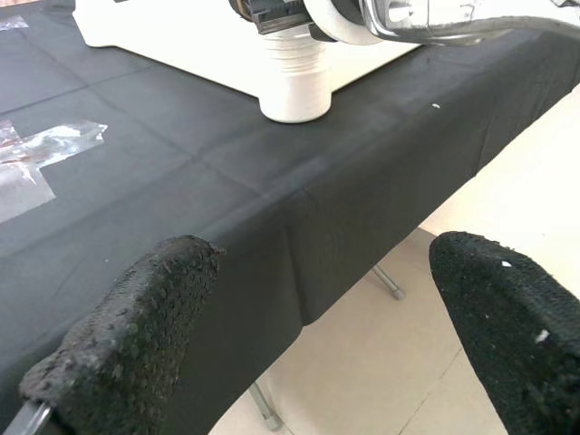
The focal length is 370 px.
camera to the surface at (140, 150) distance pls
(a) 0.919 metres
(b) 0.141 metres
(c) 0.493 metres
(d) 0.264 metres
d

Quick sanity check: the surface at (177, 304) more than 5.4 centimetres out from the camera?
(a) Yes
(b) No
a

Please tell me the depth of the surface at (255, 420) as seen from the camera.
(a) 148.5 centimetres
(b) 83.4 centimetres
b

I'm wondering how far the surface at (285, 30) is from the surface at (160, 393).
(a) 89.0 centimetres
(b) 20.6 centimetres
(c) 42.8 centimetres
b

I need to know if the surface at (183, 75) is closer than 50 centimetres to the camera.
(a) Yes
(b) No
a

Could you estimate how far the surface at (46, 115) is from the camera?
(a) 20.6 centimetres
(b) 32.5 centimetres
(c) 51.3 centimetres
b

